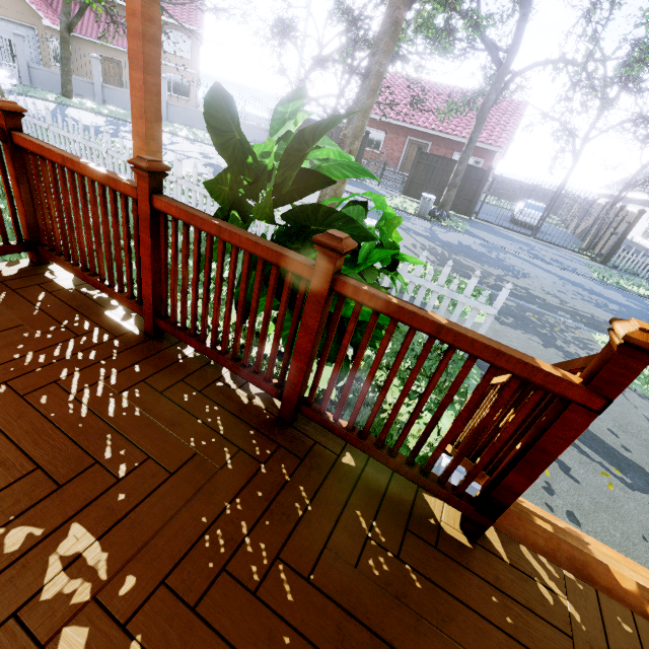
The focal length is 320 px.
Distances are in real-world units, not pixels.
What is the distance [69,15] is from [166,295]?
24774 millimetres

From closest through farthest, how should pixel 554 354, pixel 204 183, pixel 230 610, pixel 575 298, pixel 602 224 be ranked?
pixel 230 610, pixel 204 183, pixel 554 354, pixel 575 298, pixel 602 224

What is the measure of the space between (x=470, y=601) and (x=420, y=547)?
0.81 ft

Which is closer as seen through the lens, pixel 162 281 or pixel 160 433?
pixel 160 433

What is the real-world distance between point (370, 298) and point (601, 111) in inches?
890

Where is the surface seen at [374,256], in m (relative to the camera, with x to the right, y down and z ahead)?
(0.40, -0.55, 2.60)

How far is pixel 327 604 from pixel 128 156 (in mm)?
7962

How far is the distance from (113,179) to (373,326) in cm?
163

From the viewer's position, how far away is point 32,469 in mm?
1325

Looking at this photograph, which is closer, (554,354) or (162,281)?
(162,281)

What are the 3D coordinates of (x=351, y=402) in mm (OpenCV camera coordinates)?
(270, 780, 3264)

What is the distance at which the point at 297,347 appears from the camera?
1.59 meters

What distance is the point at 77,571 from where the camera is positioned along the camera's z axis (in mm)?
1097

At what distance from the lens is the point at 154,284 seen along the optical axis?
196 centimetres

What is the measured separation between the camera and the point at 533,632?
1.28 meters

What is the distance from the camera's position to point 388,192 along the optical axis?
1900 cm

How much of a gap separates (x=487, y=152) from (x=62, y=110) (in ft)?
77.7

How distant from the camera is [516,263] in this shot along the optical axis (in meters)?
11.8

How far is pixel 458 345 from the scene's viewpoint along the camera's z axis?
1.22 meters

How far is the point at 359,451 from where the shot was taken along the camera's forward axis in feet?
5.90

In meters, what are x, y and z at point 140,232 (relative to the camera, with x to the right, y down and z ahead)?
(-1.03, -0.51, 1.82)

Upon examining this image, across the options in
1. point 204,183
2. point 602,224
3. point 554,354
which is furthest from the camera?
point 602,224

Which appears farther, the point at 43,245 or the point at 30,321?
the point at 43,245
